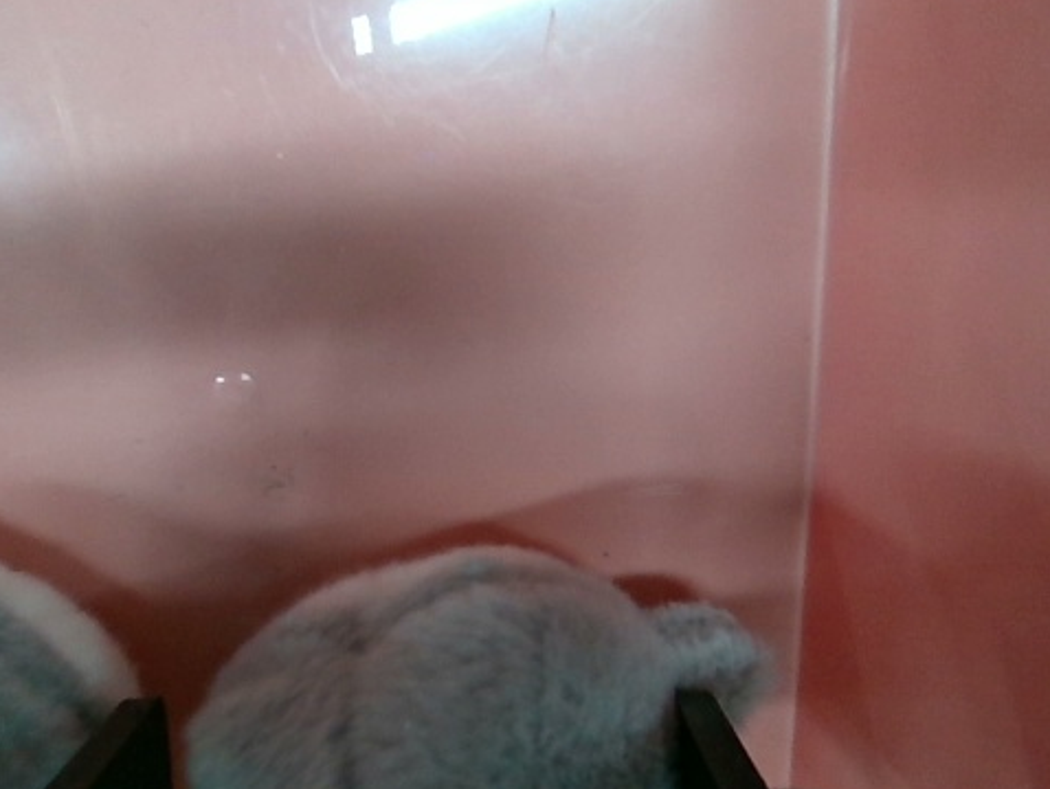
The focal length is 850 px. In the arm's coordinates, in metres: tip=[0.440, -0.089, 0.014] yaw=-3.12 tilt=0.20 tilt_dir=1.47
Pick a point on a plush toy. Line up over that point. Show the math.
Plush toy: at (438, 748)
Where the gripper would land: (425, 655)
Gap right in the image ≈ 0.005 m
Gap up in the image ≈ 0.017 m (measured parallel to the ground, though from here the point appears below the landing spot)
Image right, in the arm's axes = (cos(yaw), sin(yaw)) = (cos(-3.12), sin(-3.12)) = (-1.000, -0.022)
Image up, in the arm's axes = (-sin(yaw), cos(yaw)) = (0.022, -1.000)
Move = gap right × image right + gap up × image up = 0.005 × (-1.000, -0.022) + 0.017 × (0.022, -1.000) = (-0.005, -0.017) m
New position = tip + move = (0.440, -0.089) + (-0.005, -0.017) = (0.435, -0.106) m
Distance to move = √((-0.005)² + (-0.017)²) = 0.018 m
Lined up before the move (within 0.02 m)? 0.018 < 0.02, so yes
